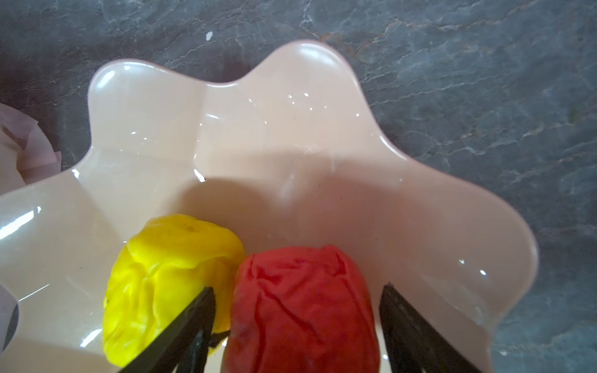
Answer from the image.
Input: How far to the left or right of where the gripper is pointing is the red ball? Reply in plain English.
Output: About 0.004 metres right, I think.
